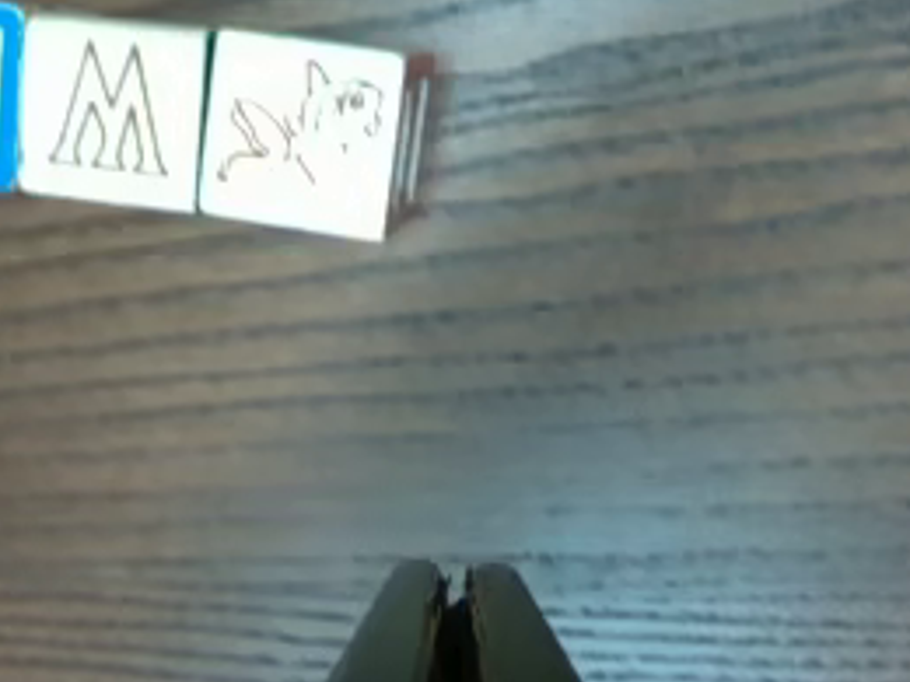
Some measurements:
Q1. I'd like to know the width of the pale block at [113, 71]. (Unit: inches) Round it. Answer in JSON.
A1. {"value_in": 1}

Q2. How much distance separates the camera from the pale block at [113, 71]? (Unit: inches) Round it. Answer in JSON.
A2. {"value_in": 7}

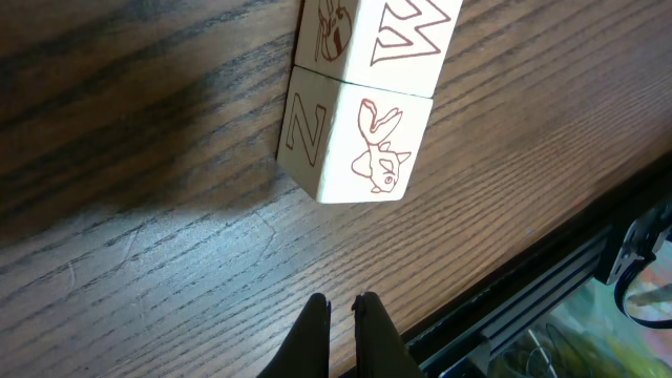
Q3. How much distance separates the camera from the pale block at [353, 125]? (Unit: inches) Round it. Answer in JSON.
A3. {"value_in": 3}

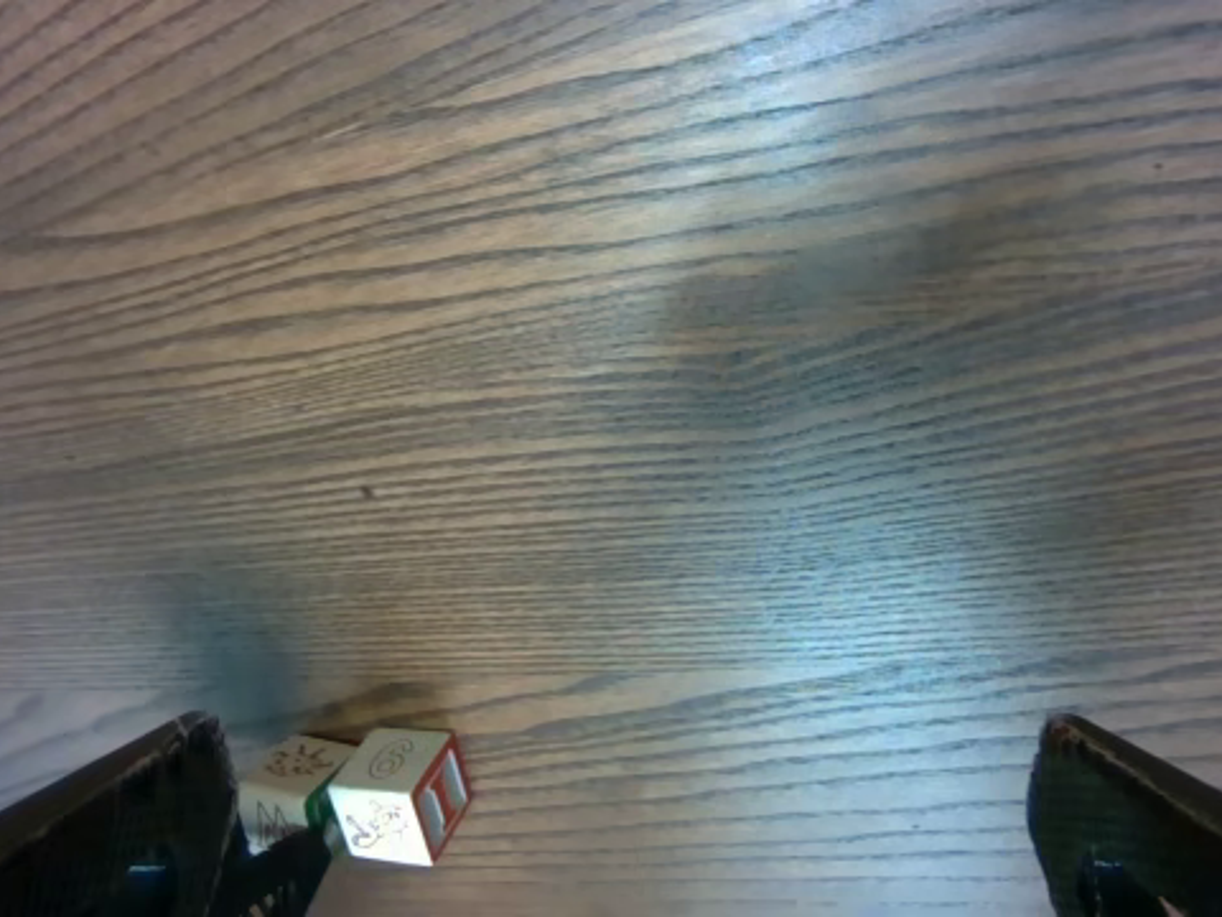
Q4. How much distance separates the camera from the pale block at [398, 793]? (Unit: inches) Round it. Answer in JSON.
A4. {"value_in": 10}

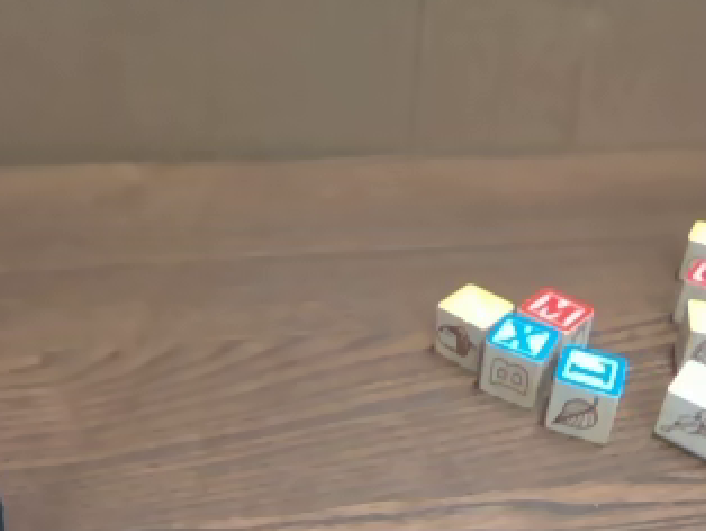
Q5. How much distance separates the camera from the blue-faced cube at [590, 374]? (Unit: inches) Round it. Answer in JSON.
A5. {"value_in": 13}

